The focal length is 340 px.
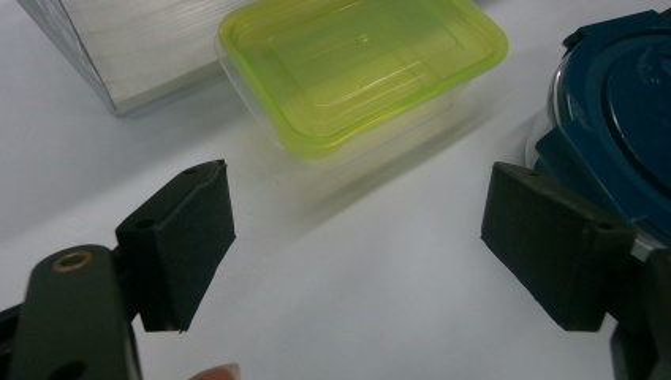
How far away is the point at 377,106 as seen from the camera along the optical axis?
18.0 cm

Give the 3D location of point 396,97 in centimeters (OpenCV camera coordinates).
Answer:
(3.2, -5.0, 18.4)

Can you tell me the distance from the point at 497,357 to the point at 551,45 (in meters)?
0.245

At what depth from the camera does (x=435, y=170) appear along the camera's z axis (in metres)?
0.221

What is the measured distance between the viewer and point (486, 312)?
0.184 m

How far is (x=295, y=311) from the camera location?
17.8cm

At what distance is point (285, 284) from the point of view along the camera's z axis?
0.184 m

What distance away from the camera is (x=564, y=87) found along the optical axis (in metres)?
0.165

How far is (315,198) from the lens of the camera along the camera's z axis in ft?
0.679

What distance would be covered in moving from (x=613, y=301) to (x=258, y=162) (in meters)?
0.183

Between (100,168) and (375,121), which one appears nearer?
(375,121)

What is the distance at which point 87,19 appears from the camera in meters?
0.241

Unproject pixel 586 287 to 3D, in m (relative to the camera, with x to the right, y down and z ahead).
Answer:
(0.055, 0.021, 0.075)

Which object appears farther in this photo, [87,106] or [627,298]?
[87,106]

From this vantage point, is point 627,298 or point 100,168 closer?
point 627,298

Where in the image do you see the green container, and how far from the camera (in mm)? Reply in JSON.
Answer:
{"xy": [360, 67], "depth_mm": 200}

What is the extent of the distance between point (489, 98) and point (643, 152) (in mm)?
113

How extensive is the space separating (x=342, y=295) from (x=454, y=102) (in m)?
0.157
